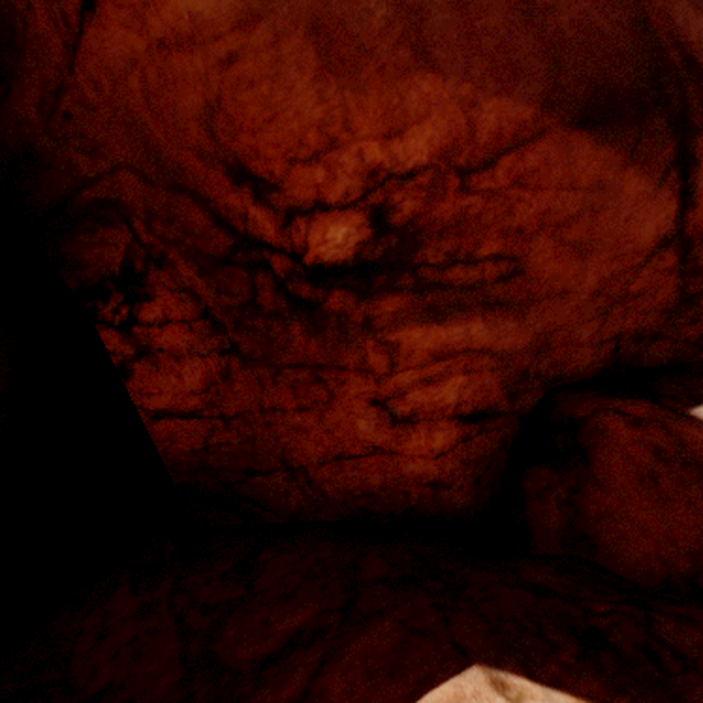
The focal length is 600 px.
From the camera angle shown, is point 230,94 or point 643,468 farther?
point 643,468

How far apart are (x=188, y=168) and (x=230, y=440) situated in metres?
2.96

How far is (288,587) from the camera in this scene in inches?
227

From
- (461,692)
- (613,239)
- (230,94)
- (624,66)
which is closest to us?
(461,692)

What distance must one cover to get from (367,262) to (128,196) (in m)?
2.50

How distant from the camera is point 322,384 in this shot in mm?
6318

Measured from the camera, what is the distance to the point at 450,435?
617 cm

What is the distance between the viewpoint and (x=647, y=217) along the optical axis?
591 centimetres

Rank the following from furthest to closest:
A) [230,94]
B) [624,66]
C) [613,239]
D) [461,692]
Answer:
[613,239] → [624,66] → [230,94] → [461,692]

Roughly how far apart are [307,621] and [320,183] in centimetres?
386

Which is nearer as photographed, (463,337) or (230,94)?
(230,94)

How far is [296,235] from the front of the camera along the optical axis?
5503 mm

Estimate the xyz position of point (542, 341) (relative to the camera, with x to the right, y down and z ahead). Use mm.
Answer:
(2010, -98, 6271)

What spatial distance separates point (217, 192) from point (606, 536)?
4942mm

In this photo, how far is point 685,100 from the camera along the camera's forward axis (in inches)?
216

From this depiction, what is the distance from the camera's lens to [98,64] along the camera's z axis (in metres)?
5.69

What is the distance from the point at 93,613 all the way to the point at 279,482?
7.56 feet

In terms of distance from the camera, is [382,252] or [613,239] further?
[613,239]

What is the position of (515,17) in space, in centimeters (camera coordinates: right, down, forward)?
(140, -282, 520)

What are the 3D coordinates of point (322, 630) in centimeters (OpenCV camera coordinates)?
(-25, 245, 517)

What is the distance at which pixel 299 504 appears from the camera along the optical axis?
276 inches

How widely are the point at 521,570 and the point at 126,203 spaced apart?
5.20 m

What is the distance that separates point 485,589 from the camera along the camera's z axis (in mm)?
5220
